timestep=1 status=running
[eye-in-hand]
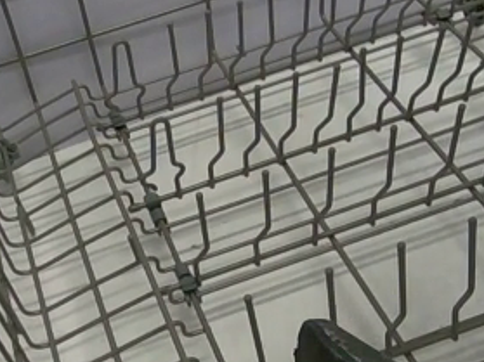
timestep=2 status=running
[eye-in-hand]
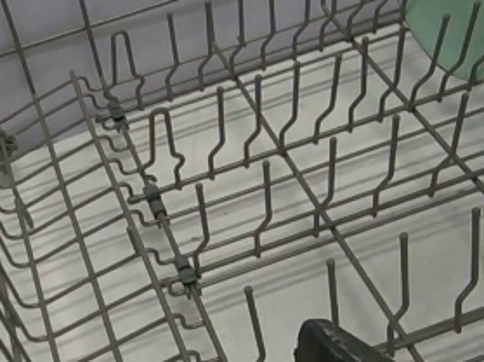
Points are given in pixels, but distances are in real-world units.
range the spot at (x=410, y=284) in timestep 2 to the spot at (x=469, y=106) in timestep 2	18.6cm
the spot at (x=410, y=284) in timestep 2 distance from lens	47.9cm
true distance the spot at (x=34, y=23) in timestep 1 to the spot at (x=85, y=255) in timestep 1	20.5cm
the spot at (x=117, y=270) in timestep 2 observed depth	49.5cm
